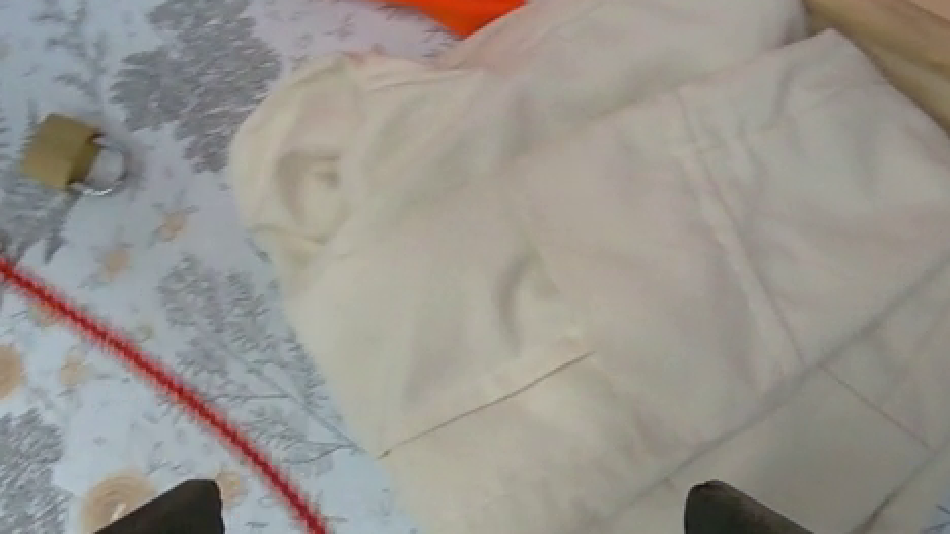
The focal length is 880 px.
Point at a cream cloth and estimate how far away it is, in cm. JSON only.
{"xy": [646, 242], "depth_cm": 29.9}
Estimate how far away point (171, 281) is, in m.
0.425
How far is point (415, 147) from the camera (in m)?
0.326
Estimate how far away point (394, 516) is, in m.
0.374
